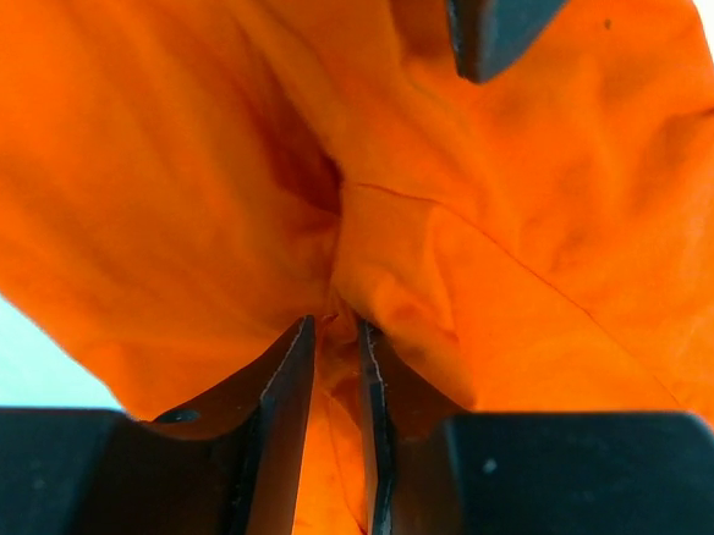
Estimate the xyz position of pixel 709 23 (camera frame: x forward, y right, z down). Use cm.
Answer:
(14.5, 10.6, -7.4)

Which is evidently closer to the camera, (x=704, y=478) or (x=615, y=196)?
(x=704, y=478)

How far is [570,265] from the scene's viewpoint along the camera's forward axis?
0.461 feet

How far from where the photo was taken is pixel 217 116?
125 mm

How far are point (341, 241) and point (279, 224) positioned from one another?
0.062 feet

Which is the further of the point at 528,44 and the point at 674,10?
the point at 674,10

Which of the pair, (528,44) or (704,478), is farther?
(528,44)

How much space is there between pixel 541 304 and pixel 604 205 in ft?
0.11

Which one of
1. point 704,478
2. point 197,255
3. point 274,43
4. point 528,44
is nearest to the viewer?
point 704,478

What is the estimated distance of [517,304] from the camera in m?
0.14

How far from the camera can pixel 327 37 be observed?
11.6cm

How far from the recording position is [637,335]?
15.2cm

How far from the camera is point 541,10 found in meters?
0.09

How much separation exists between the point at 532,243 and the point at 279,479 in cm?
9.7

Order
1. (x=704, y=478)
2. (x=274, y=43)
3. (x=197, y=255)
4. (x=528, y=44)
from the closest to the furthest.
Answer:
(x=704, y=478) → (x=528, y=44) → (x=274, y=43) → (x=197, y=255)

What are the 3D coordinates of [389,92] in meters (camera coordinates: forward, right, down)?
(0.117, 0.008, -0.043)

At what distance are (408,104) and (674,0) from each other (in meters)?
0.08

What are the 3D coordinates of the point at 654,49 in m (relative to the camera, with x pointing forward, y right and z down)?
(0.134, 0.084, -0.061)

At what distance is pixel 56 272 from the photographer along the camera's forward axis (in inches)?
5.28

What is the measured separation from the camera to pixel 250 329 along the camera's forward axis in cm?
14.2

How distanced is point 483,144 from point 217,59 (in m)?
0.07

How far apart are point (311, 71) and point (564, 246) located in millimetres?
86

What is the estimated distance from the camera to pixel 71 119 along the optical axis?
12.5 centimetres
